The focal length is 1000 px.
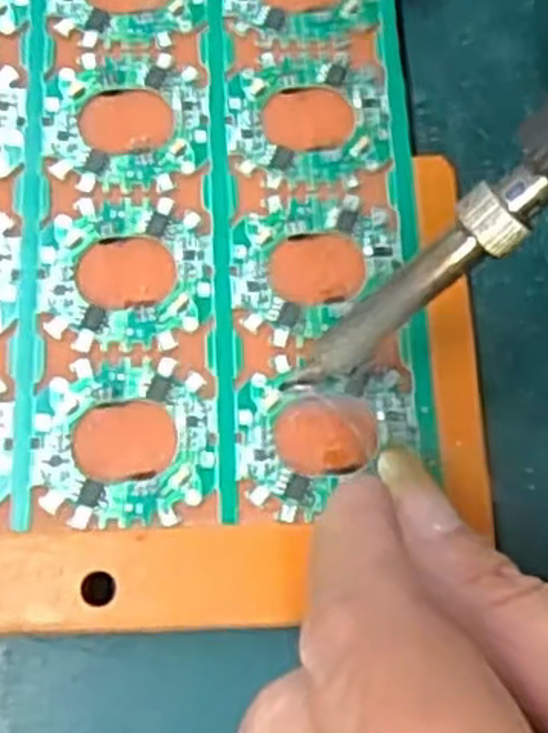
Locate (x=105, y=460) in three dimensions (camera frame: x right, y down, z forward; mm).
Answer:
(-32, 18, 194)

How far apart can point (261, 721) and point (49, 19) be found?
0.150 meters

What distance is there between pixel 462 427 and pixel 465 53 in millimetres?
94

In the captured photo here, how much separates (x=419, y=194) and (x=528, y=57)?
0.055 metres

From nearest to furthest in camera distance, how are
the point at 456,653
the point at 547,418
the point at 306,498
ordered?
1. the point at 456,653
2. the point at 306,498
3. the point at 547,418

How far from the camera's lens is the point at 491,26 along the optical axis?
236 millimetres

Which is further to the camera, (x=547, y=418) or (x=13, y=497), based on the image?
(x=547, y=418)

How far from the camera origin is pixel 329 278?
0.205m

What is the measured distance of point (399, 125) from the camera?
0.213m

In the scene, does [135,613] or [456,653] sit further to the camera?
[135,613]

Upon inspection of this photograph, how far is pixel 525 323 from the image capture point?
220 mm

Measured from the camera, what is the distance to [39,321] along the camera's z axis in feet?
0.652

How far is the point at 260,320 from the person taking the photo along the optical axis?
0.660 feet

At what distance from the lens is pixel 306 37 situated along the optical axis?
21.6 centimetres

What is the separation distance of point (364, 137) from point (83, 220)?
6.2 centimetres

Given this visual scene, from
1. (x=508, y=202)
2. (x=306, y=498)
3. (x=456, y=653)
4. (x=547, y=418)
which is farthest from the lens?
(x=547, y=418)

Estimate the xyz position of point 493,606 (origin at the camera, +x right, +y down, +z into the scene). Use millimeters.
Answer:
(33, 36, 159)

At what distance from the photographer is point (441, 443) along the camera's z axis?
199 millimetres

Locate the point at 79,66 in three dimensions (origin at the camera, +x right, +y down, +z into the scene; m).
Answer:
(-0.043, -0.065, 0.212)

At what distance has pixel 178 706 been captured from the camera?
202 millimetres

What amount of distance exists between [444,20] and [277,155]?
0.063m

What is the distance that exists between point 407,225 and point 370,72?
0.118 ft
